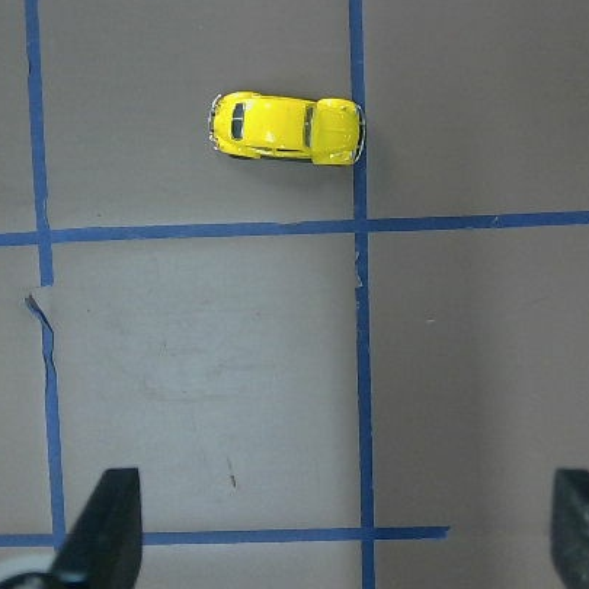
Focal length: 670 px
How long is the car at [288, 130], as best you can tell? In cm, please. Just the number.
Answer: 11.1
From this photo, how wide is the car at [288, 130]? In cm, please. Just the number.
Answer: 4.3
